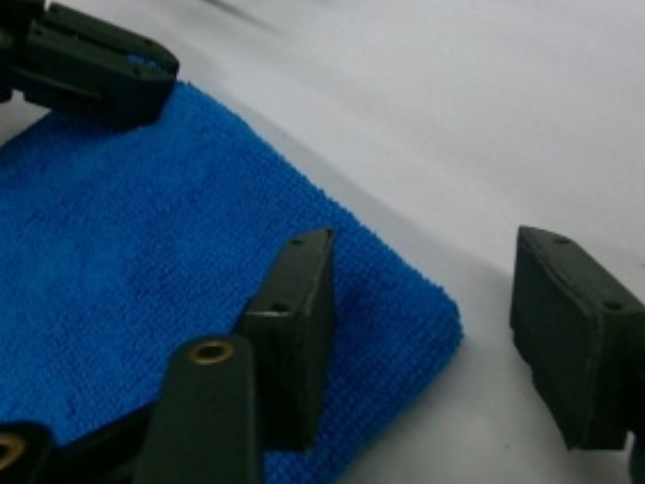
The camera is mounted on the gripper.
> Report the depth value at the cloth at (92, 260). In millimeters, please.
approx. 136 mm
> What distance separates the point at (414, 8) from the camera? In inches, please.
approx. 6.8 in
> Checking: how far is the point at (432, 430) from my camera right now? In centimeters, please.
approx. 10.8 cm
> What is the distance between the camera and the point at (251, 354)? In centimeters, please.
approx. 6.7 cm
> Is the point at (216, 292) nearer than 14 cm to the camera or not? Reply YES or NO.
YES
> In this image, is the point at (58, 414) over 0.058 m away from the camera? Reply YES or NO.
YES
